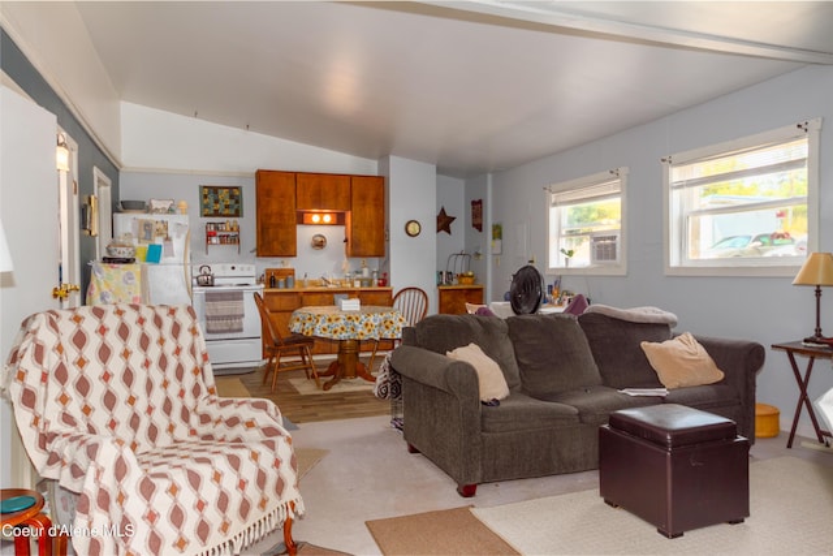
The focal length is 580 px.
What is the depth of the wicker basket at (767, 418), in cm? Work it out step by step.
Opposite edges: (767, 403), (767, 438)
Real size ~ 23.7 cm
Apparent size = 438 - 403 = 35 px
Depth = focal length * real size / apparent size = 580 * 23.7 / 35 = 392.7 cm
